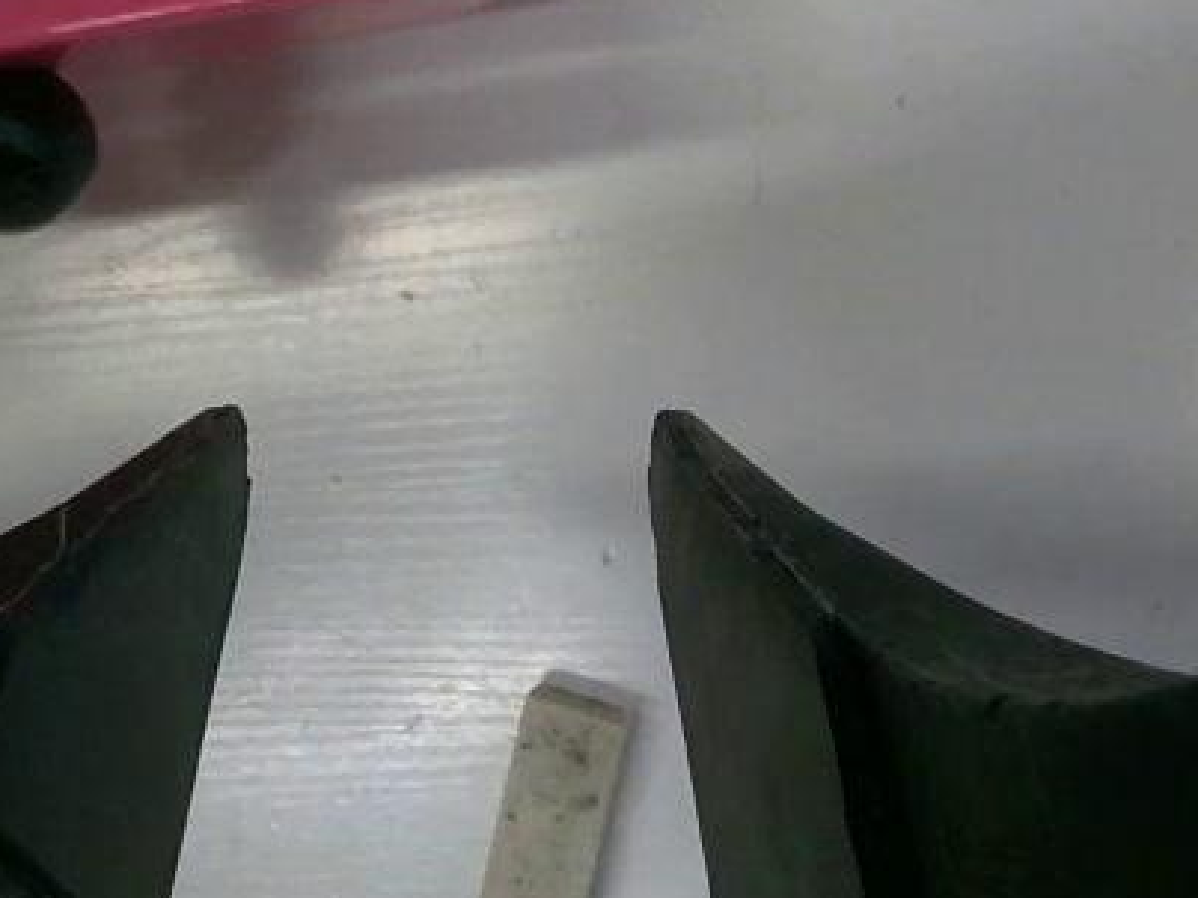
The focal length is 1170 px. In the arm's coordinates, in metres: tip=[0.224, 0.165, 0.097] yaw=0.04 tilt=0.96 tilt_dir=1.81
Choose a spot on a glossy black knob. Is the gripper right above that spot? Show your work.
Glossy black knob: pixel (1, 135)
Going straight down, the gripper lands at: (588, 412)
Offset right in the image ≈ -0.083 m
Offset up in the image ≈ 0.048 m
Image right, in the arm's axes = (cos(yaw), sin(yaw)) = (cos(0.04), sin(0.04)) = (0.999, 0.040)
Image up, in the arm's axes = (-sin(yaw), cos(yaw)) = (-0.040, 0.999)
Move = offset right × image right + offset up × image up = -0.083 × (0.999, 0.040) + 0.048 × (-0.040, 0.999) = (-0.085, 0.045) m
Target = tip + move = (0.224, 0.165) + (-0.085, 0.045) = (0.139, 0.210) m
Length of the move = √((-0.085)² + 0.045²) = 0.096 m
Lined up (within 0.02 m)? 0.096 ≥ 0.02, so no
